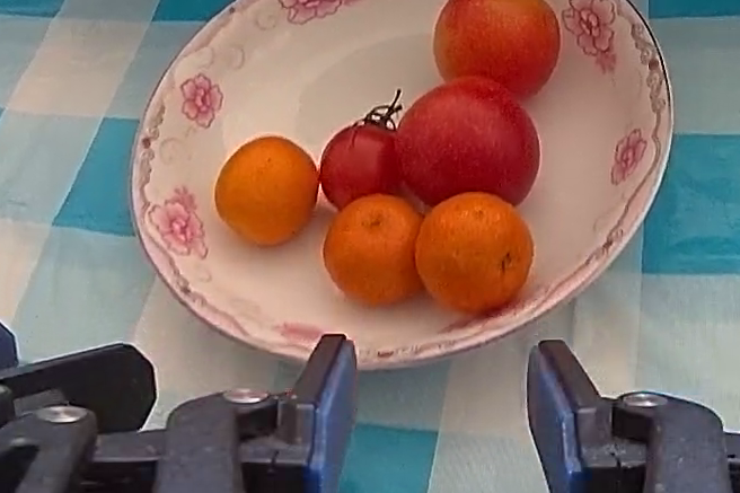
Which is the far one, the white floral plate @ (326, 38) or the small orange @ (370, 247)? Return JSON. -> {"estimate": "white floral plate"}
I'm wondering whether the small orange @ (370, 247) is less wide than 4.5 cm. Return JSON. -> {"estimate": true}
